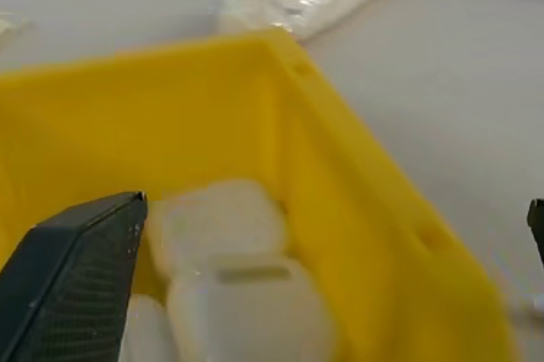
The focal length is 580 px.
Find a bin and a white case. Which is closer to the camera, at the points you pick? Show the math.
Bin: pixel (5, 125), depth ≈ 20.3 cm
White case: pixel (250, 319), depth ≈ 17.4 cm
Depths: 17.4 < 20.3
Closer: white case
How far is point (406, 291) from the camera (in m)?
0.134
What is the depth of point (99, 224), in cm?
8.0
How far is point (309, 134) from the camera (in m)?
0.185
